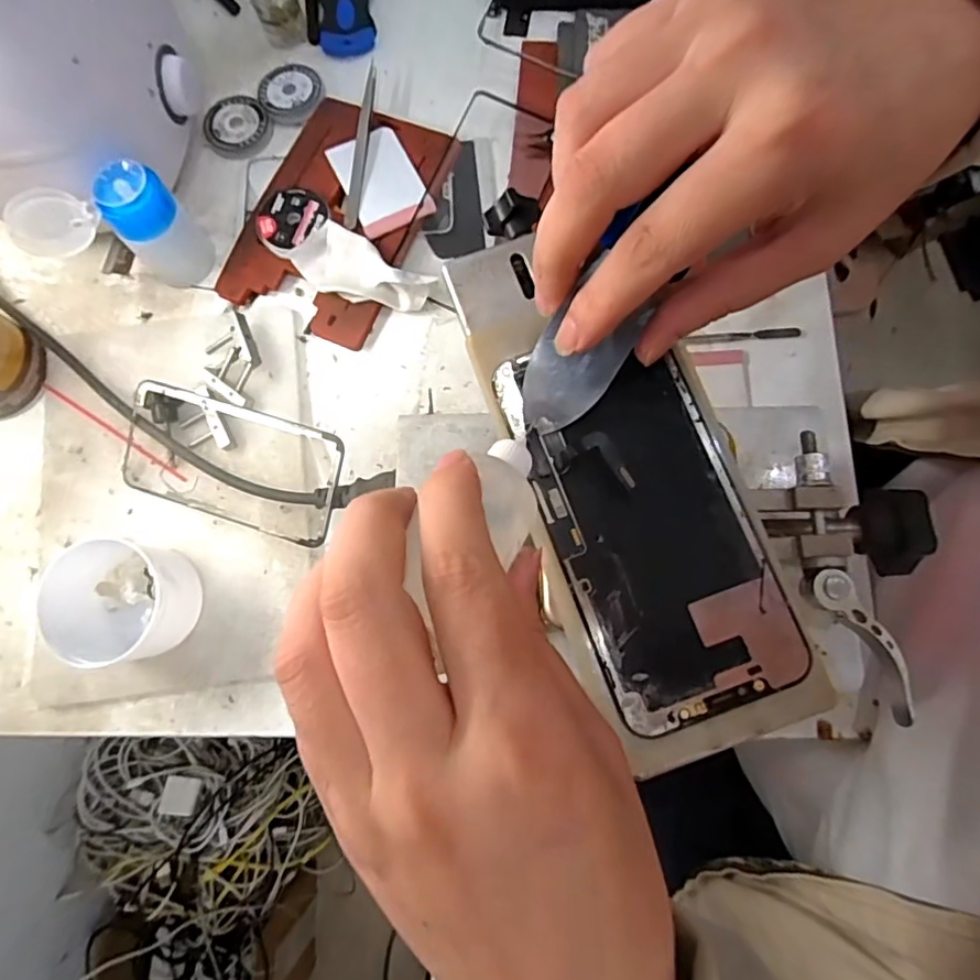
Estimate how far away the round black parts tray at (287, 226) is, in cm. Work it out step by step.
Edges: (261, 243), (315, 194)
Physical size ~ 5.0 cm
Size in the image = sqrt((315 - 261)**2 + (243 - 194)**2) = 73 px
Focal length ~ 610 px
Depth = focal length * physical size / size in the image = 610 * 5.0 / 73 = 41.8 cm
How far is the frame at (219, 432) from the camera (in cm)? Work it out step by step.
Edges: (139, 382), (328, 530)
Physical size ~ 14.5 cm
Size in the image = sqrt((328 - 139)**2 + (530 - 382)**2) = 240 px
Depth = focal length * physical size / size in the image = 610 * 14.5 / 240 = 36.9 cm
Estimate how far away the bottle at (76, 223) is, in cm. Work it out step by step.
Edges: (5, 207), (215, 254)
Physical size ~ 13.8 cm
Size in the image = sqrt((215 - 5)**2 + (254 - 207)**2) = 215 px
Depth = focal length * physical size / size in the image = 610 * 13.8 / 215 = 39.2 cm
